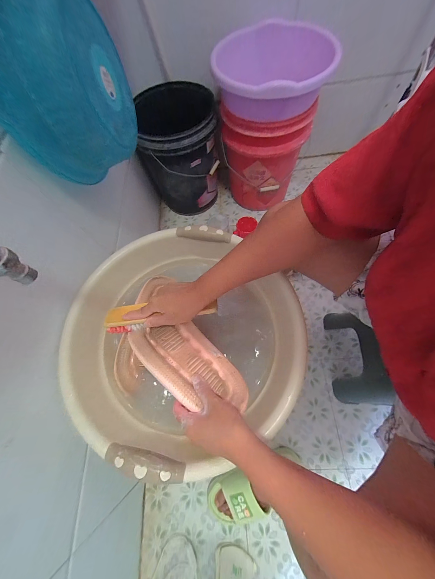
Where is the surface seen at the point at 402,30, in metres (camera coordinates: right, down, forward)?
(0.616, -0.864, 0.678)

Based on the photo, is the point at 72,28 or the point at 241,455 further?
the point at 72,28

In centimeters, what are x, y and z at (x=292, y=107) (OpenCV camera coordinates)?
(20.6, -50.3, 56.1)

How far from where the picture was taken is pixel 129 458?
0.28m

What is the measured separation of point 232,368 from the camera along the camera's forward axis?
0.34 metres

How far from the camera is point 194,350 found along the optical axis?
36.0 cm

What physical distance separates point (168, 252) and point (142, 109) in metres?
0.79

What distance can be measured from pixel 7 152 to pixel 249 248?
39.7cm

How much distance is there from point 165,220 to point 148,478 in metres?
0.98

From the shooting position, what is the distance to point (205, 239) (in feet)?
1.41

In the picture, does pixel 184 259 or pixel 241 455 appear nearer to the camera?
pixel 241 455

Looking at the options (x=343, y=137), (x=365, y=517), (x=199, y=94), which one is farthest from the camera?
(x=343, y=137)

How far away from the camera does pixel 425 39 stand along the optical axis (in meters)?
0.71

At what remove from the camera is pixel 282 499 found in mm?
210

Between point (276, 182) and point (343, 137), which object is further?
point (343, 137)

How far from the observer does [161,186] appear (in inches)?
33.90

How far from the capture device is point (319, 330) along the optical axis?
73.7 cm

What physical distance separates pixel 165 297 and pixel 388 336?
32.6 cm

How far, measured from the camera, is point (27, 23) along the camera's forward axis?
0.820ft

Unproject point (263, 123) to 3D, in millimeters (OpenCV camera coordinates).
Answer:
(134, -491, 601)

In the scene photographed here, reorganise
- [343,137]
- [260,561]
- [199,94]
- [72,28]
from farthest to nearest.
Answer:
[343,137] → [199,94] → [260,561] → [72,28]

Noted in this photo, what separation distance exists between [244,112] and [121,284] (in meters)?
0.60

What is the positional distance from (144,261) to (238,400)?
0.34 meters
